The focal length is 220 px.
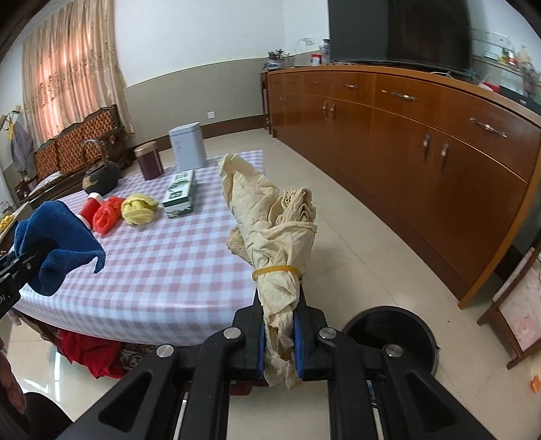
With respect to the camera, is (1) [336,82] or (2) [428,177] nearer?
(2) [428,177]

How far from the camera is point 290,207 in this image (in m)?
0.125

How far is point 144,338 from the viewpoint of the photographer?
9.69 inches

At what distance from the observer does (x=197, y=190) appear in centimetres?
46.7

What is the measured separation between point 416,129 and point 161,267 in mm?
914

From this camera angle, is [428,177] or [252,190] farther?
[428,177]

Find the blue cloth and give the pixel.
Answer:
(58, 234)

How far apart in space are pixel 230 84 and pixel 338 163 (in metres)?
1.872

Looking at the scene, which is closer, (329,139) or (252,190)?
(252,190)

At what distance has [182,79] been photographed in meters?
2.057

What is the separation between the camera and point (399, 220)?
0.896 meters

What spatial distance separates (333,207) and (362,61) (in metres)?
1.015

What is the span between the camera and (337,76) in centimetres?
99.5

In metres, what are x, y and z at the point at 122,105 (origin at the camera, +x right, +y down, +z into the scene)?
(-1.786, -1.416, 1.930)

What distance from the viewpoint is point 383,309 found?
414 millimetres

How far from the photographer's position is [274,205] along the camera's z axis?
12.7 cm

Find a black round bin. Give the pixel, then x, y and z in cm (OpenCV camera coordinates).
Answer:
(392, 339), at (32.0, 31.0, 44.4)

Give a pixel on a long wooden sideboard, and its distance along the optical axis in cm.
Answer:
(435, 138), 58.4 cm

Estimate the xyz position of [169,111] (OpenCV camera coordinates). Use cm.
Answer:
(-122.9, -133.5, 223.6)

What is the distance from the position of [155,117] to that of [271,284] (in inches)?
112.35
